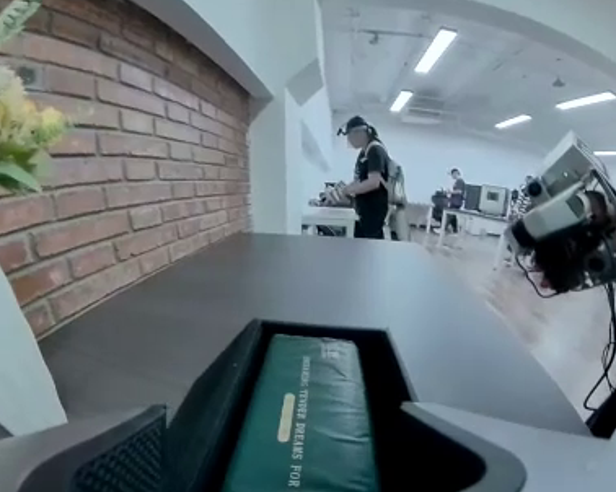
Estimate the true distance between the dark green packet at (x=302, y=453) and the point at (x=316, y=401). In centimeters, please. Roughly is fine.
Around 4 centimeters.

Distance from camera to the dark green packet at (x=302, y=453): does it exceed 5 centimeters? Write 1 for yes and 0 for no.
1

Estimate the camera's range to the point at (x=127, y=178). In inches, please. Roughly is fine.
Around 19 inches.

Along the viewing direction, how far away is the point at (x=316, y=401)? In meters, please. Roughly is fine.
Around 0.12 meters.

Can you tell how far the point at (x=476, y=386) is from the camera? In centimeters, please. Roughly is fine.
Around 24 centimeters.

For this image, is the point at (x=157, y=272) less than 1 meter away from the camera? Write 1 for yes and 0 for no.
1

